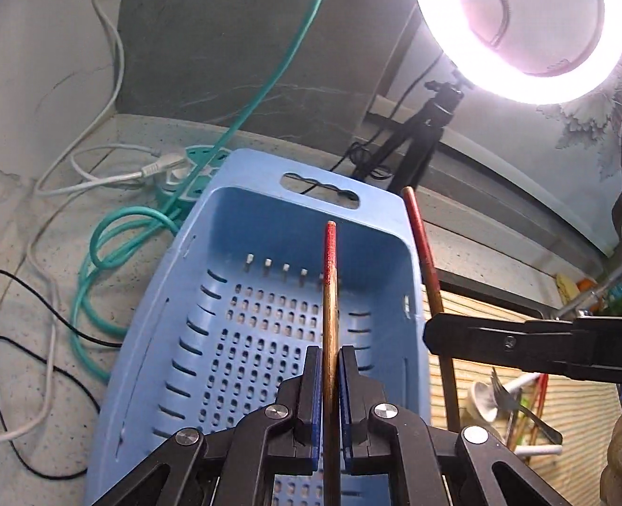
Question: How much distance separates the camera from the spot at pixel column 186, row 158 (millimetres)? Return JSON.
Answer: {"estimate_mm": 271}

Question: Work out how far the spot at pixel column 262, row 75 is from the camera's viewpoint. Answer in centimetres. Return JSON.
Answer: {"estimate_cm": 30.2}

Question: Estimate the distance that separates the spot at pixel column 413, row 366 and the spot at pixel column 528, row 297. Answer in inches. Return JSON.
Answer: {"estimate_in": 14.9}

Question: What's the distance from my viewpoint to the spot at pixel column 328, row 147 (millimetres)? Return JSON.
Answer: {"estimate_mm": 368}

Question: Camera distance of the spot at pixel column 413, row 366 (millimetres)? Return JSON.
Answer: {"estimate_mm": 170}

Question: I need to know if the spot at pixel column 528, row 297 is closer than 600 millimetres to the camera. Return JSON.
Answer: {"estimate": true}

